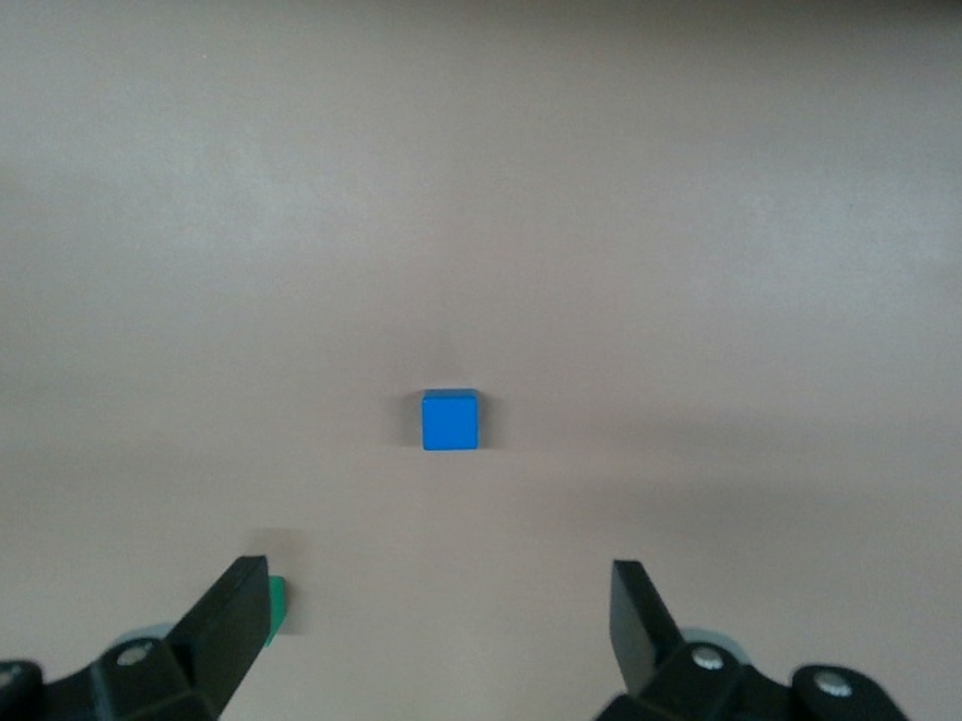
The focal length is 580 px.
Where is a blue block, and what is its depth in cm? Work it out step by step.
Pixel: (450, 422)
Edges: (421, 420), (478, 420)
Size in the image = 478 - 421 = 57 px
Actual size ~ 5.2 cm
Depth = focal length * actual size / size in the image = 580 * 5.2 / 57 = 52.9 cm
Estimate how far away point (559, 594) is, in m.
0.62
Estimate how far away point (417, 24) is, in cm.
52.6
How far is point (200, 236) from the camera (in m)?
0.55
